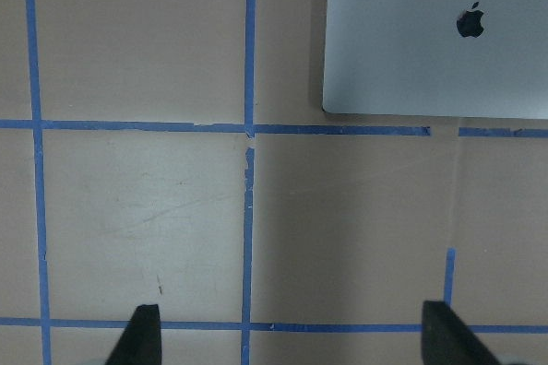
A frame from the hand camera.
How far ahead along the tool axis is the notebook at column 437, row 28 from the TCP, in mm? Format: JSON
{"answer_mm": 326}

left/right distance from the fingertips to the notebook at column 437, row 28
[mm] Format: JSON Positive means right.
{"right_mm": 183}

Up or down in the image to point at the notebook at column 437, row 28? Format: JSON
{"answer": "up"}

